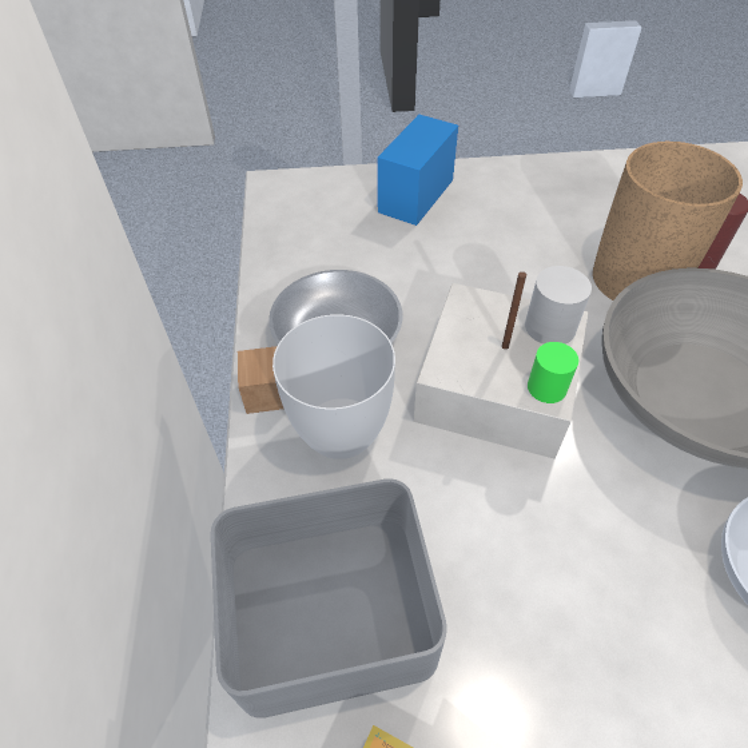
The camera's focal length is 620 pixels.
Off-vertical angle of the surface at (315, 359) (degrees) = 7
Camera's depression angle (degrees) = 52
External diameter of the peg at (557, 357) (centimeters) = 3
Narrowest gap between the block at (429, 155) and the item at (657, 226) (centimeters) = 16
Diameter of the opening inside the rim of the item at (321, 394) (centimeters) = 8
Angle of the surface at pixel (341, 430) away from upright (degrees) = 3
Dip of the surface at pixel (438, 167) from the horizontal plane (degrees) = 90
